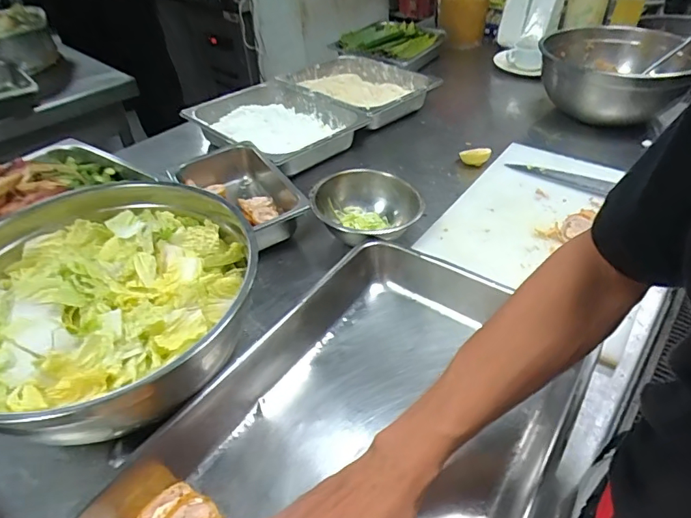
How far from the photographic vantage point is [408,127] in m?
1.13

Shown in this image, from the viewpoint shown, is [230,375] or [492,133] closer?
[230,375]

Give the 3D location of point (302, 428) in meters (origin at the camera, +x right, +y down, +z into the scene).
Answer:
(-0.047, 0.186, 0.525)

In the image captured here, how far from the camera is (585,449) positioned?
50.7 centimetres

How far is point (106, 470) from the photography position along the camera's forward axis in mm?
491

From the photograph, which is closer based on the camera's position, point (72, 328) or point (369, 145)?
point (72, 328)

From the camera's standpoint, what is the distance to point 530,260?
0.71 m

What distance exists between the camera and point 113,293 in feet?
1.73

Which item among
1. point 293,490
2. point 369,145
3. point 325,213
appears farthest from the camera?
point 369,145

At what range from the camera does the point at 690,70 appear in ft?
3.27

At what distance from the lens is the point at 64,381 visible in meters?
0.45

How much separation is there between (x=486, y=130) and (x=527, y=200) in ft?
1.41

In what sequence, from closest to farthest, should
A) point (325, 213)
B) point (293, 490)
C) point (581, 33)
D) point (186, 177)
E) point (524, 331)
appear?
point (524, 331)
point (293, 490)
point (325, 213)
point (186, 177)
point (581, 33)

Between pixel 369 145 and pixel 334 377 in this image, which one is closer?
pixel 334 377

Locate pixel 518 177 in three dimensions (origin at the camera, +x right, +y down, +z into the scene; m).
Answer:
(0.323, -0.152, 0.900)

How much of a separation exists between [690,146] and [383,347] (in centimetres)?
40.5

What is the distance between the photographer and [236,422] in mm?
542

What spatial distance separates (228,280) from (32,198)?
1.422ft

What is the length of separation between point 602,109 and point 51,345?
1.13 m

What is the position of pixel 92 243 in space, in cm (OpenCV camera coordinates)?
(-33.0, -2.1, 62.5)

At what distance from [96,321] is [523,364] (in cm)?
42.9

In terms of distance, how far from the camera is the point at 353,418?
1.757 feet

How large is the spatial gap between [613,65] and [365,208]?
2.739 feet
